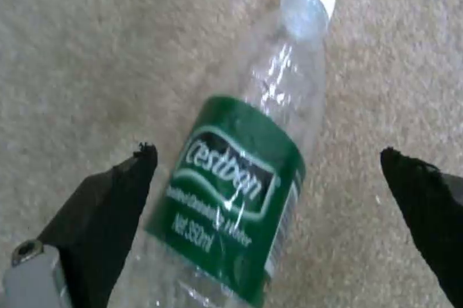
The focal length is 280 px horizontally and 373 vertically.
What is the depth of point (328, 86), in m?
0.186
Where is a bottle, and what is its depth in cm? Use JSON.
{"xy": [202, 270], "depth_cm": 9.7}
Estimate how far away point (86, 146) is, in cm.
15.6
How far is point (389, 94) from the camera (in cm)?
19.2
